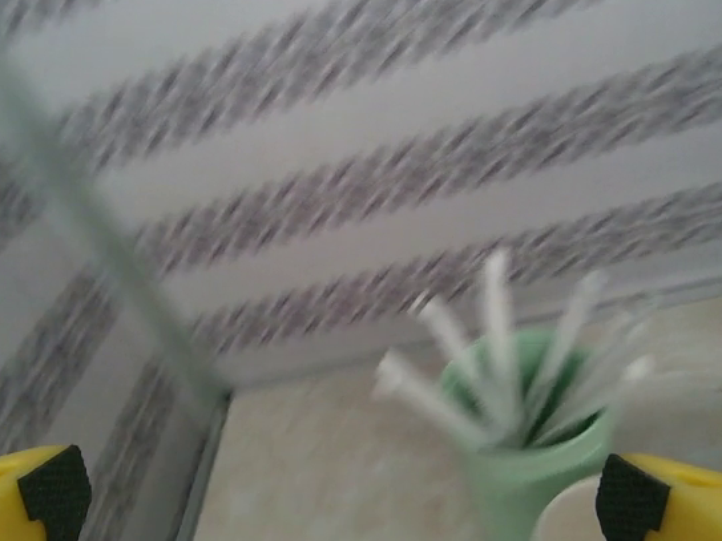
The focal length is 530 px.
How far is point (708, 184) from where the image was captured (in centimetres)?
52.0

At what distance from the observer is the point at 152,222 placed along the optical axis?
0.558 meters

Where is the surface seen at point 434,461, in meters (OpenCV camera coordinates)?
(0.068, 0.179, 0.488)

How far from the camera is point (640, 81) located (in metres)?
0.468

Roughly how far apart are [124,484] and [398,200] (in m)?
0.398

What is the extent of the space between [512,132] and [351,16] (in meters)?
0.179

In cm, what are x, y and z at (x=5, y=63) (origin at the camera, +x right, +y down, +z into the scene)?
(-32.1, -18.8, 46.0)

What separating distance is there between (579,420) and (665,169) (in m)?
0.308

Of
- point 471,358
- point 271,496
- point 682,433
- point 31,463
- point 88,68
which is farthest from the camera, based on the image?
point 271,496

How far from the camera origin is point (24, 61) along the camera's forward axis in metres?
0.465

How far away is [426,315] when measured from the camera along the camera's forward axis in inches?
14.50

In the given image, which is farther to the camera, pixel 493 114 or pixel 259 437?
pixel 259 437

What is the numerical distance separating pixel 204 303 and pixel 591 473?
0.457 meters

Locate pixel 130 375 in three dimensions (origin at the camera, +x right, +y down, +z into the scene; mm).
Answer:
(-252, 115, 559)

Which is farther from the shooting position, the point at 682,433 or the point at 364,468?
the point at 364,468

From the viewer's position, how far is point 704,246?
1.833 feet

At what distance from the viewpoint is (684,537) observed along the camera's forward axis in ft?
0.243

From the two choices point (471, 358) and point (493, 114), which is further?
point (493, 114)

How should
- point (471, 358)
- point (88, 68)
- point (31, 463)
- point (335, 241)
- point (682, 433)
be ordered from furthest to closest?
1. point (335, 241)
2. point (88, 68)
3. point (682, 433)
4. point (471, 358)
5. point (31, 463)

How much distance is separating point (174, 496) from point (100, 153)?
383 mm

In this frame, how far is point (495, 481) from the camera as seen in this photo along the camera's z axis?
31.6 centimetres

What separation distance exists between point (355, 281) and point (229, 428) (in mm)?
231

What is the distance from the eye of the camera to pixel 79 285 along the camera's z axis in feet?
1.689
